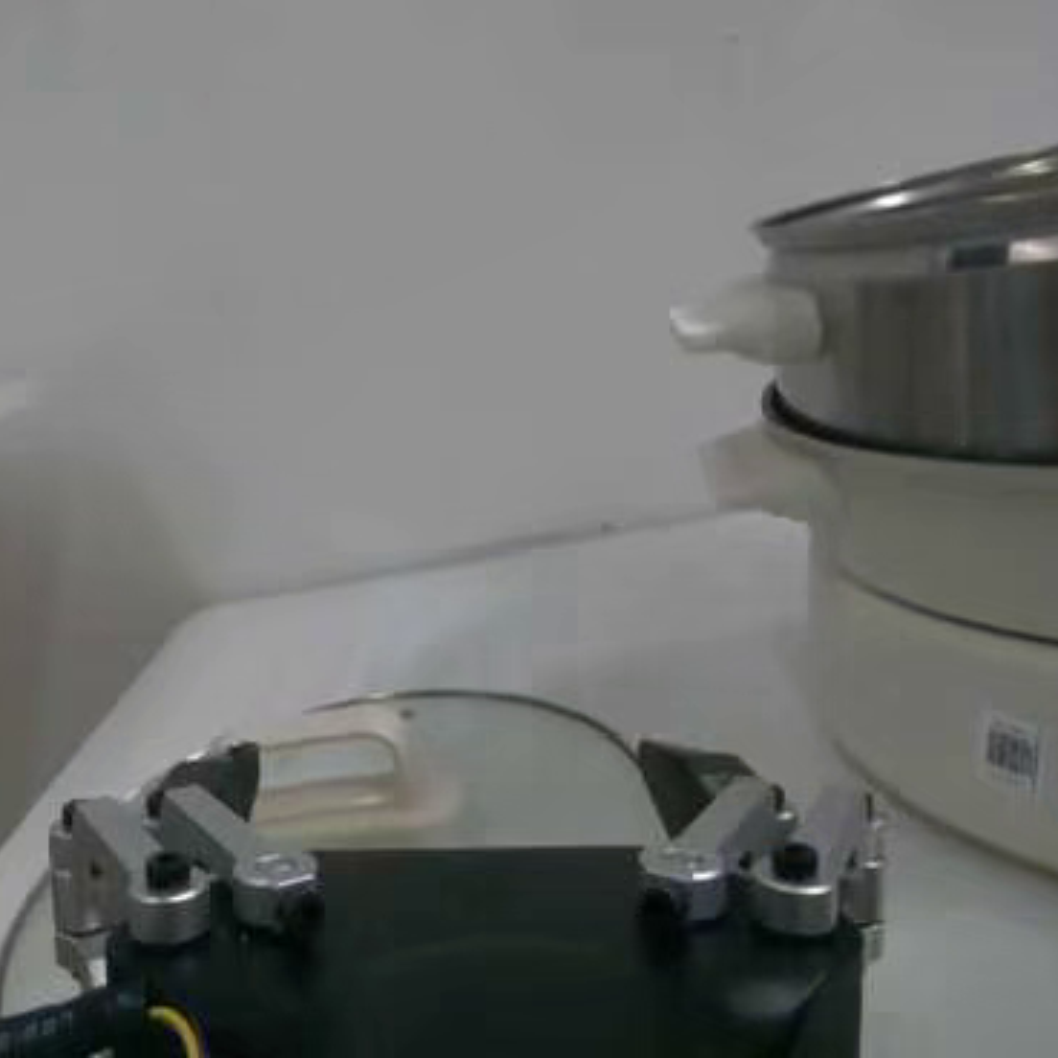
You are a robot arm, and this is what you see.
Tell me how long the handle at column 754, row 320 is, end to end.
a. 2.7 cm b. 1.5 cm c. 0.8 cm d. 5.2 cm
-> d
